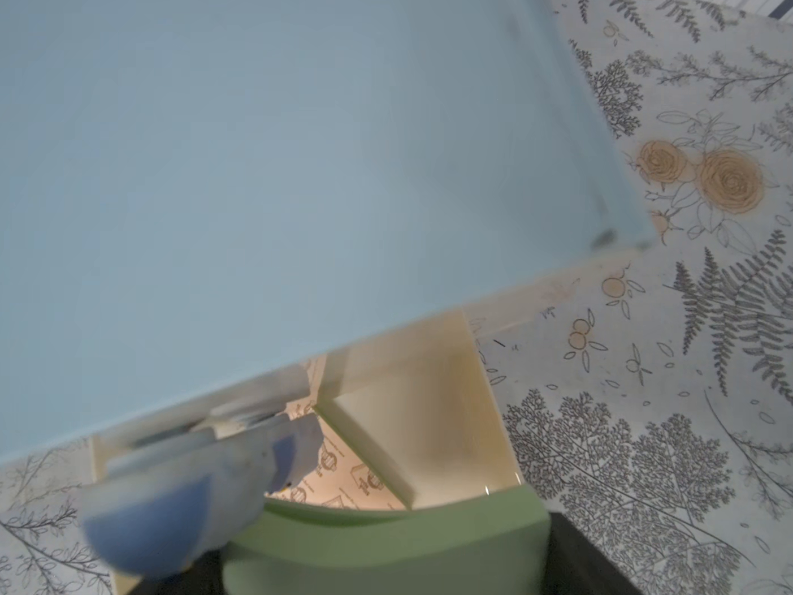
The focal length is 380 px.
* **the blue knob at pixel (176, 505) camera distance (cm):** 5.8
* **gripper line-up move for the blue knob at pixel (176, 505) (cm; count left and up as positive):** [3.2, 3.8]
